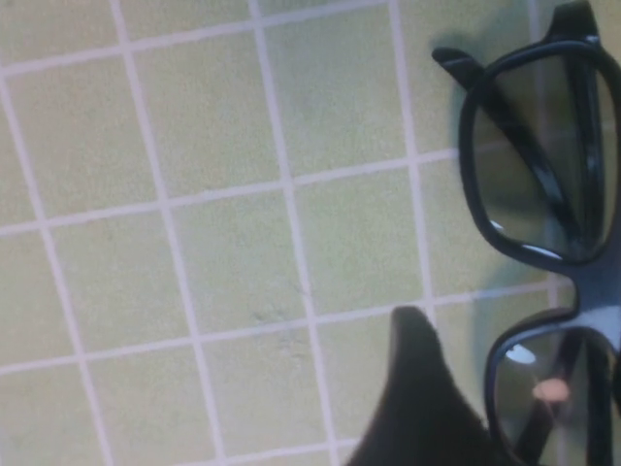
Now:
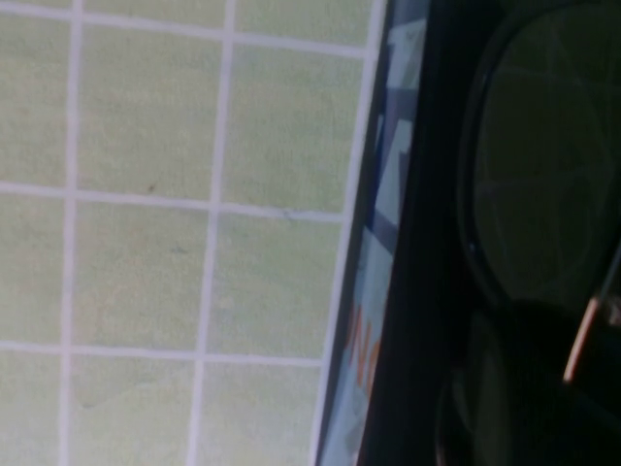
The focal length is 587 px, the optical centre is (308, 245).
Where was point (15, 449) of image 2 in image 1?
out of view
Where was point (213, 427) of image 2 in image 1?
out of view
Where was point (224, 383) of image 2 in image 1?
out of view
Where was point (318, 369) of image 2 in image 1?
out of view
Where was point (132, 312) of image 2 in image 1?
out of view
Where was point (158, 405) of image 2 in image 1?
out of view
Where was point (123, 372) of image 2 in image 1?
out of view
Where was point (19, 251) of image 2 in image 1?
out of view
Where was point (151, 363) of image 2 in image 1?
out of view
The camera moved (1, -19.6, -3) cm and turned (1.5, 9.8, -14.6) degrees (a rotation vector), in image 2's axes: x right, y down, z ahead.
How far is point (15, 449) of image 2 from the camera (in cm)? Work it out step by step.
Same point in image 1: out of view, so can't triangulate
Depth: about 18.3 cm
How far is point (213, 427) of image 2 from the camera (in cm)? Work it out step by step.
Same point in image 1: out of view, so can't triangulate
Depth: about 18.8 cm
